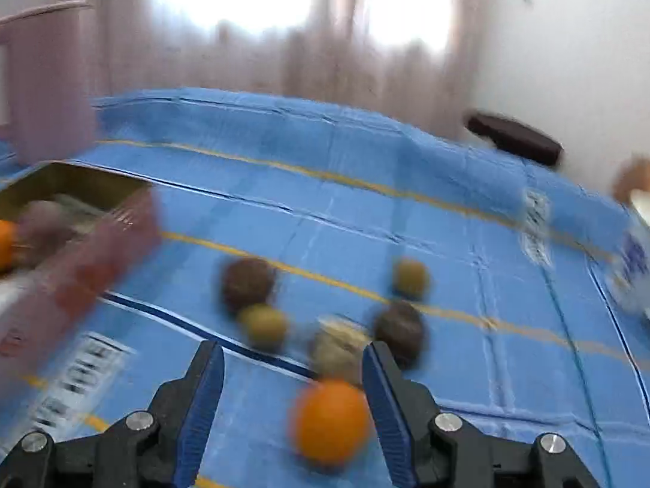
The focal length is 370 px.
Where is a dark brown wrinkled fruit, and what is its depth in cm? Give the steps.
Position in the image: (248, 279)
Edges: (220, 294), (274, 269)
Apparent span = √((274 − 220)² + (294 − 269)²) = 60 px
Actual span ≈ 3.6 cm
Depth = focal length × actual span ÷ apparent span = 370 × 3.6 ÷ 60 = 22.2 cm
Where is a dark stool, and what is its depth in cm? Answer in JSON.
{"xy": [511, 135], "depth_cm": 159.9}
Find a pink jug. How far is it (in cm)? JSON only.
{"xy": [48, 84], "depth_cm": 35.2}
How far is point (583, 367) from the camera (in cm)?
19.3
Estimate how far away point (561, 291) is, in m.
0.266
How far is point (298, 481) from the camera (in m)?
0.142
